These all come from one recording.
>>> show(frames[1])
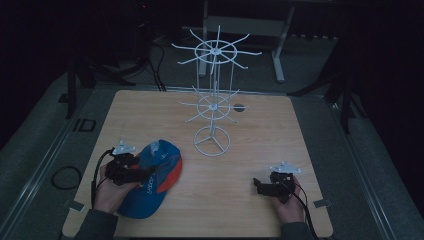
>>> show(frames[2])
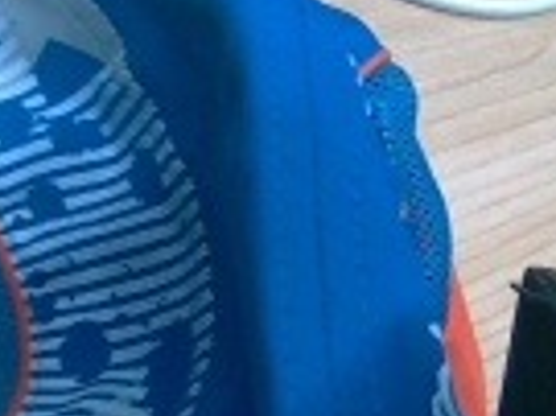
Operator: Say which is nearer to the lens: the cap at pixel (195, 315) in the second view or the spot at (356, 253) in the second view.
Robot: The spot at (356, 253) in the second view
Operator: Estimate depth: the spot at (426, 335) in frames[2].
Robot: About 4 in
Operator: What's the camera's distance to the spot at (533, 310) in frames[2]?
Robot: About 4 in
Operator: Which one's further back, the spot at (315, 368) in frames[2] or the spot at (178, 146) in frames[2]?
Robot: The spot at (178, 146) in frames[2]
